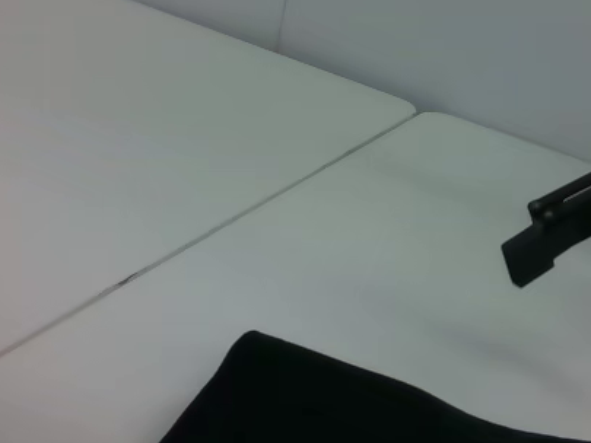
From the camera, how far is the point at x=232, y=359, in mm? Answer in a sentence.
The depth of the point at x=232, y=359 is 443 mm.
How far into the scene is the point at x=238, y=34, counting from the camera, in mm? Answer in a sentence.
The point at x=238, y=34 lies at roughly 980 mm from the camera.
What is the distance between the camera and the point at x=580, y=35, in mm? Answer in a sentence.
The z-distance from the camera to the point at x=580, y=35 is 816 mm.
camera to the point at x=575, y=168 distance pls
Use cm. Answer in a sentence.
The point at x=575, y=168 appears at a camera distance of 82.6 cm.
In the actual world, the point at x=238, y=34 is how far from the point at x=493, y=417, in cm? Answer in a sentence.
The distance from the point at x=238, y=34 to the point at x=493, y=417 is 62.1 cm.
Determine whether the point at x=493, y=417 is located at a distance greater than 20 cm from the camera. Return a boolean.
true
